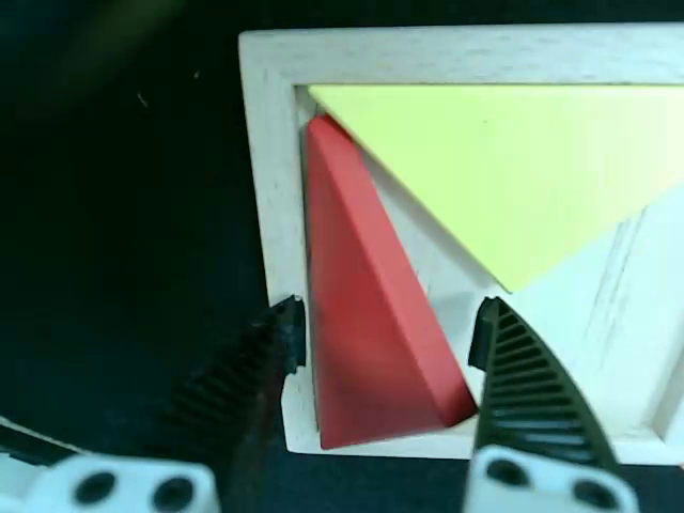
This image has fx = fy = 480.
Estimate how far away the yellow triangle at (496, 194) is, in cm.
11.4
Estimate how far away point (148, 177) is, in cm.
12.0
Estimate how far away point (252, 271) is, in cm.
13.2
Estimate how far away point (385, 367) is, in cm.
11.4
